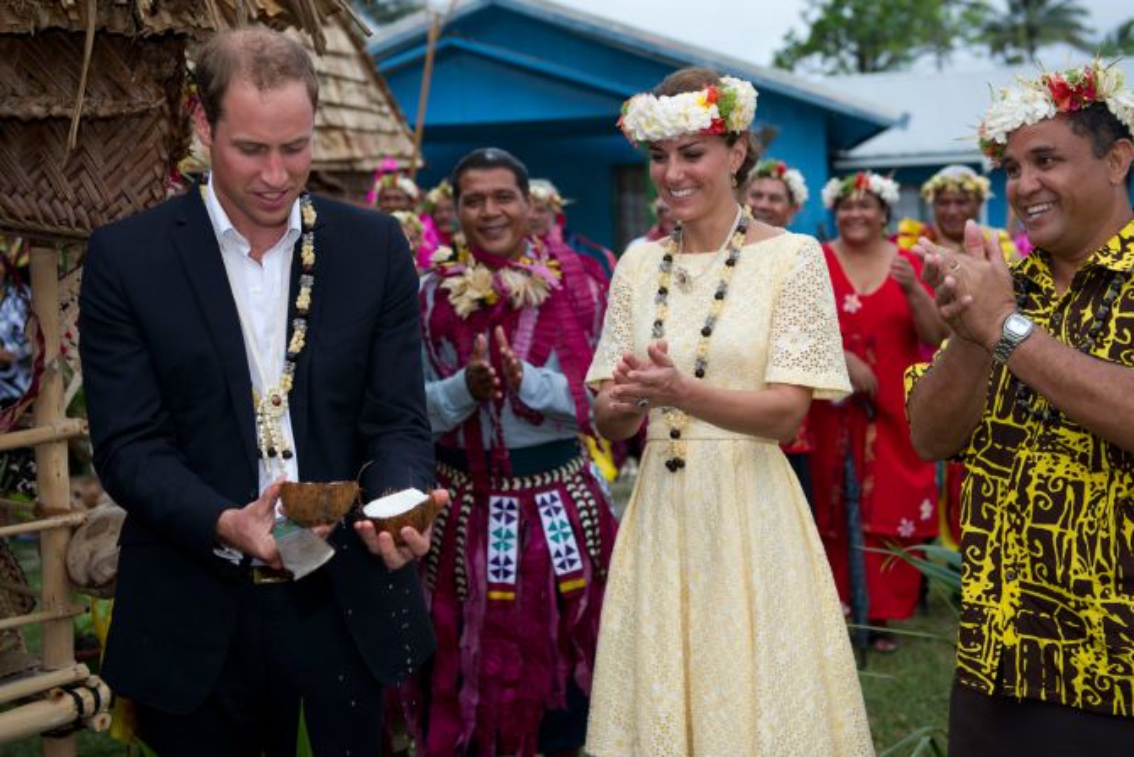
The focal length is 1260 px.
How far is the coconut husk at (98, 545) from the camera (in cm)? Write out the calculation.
Opposite edges: (103, 503), (90, 596)
Real span ≈ 27.5 cm
Span in pixels = √((103 − 90)² + (596 − 503)²) = 94 px
Depth = focal length × real span / span in pixels = 1260 × 27.5 / 94 = 368.6 cm
